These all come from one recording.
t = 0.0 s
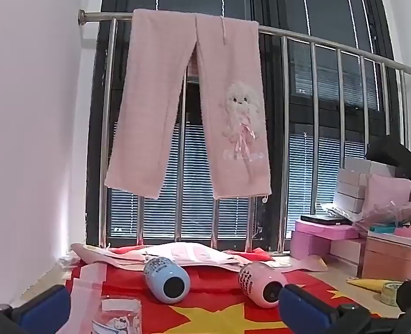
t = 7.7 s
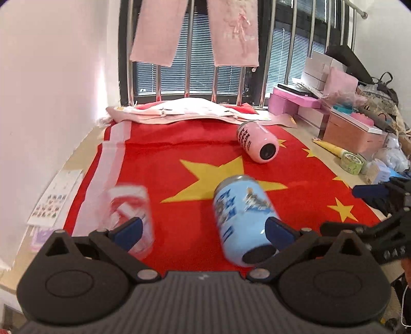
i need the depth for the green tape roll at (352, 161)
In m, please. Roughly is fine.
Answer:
Roughly 0.45 m.
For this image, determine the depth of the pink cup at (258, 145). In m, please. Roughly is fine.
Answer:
Roughly 0.43 m.
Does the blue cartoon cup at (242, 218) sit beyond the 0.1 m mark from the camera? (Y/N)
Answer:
Y.
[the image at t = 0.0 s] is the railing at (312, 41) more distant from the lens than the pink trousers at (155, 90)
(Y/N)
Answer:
Y.
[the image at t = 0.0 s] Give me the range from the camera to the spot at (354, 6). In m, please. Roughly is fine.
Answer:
Roughly 1.47 m.
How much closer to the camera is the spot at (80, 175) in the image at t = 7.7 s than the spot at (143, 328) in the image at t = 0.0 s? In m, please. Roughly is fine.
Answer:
0.11 m.
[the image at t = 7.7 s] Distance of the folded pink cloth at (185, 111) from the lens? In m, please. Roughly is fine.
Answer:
Roughly 0.69 m.
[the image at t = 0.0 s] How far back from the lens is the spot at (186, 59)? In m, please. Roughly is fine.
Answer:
Roughly 1.09 m.
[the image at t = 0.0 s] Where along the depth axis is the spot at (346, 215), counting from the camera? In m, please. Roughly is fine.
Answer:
Roughly 1.04 m.
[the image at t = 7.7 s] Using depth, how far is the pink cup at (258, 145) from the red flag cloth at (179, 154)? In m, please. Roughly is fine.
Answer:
Roughly 0.19 m.
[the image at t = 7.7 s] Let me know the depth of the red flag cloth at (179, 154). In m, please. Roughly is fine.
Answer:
Roughly 0.48 m.
